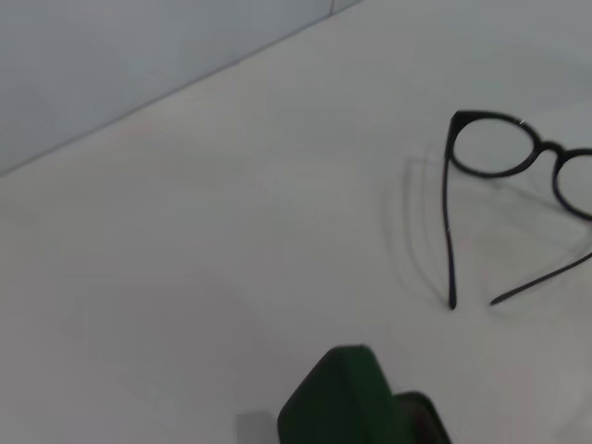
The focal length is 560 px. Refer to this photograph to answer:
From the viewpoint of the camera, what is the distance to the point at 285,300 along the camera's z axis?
13.11 inches

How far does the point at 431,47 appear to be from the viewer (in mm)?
568

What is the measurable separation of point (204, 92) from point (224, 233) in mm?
150

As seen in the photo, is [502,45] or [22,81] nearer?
[22,81]

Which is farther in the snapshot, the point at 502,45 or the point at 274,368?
the point at 502,45

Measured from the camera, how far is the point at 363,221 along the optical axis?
1.271 ft

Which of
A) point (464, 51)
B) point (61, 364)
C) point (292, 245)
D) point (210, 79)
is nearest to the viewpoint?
point (61, 364)

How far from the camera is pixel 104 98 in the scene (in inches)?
15.19

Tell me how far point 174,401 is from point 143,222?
12.3cm

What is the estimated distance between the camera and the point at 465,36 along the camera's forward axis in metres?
0.59

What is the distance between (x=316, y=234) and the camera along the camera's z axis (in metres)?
0.37

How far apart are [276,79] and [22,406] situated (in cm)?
32.5

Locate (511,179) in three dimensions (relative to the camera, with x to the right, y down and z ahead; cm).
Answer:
(17.3, -3.5, 44.3)

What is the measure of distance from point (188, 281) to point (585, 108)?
417mm

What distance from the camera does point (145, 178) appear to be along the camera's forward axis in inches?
15.07

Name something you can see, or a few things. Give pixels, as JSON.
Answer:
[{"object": "lid", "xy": [347, 399]}, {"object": "glasses", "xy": [550, 144]}]

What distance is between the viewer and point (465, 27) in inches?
23.96

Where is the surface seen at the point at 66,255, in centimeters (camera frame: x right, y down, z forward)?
(-13.0, 1.8, 33.1)
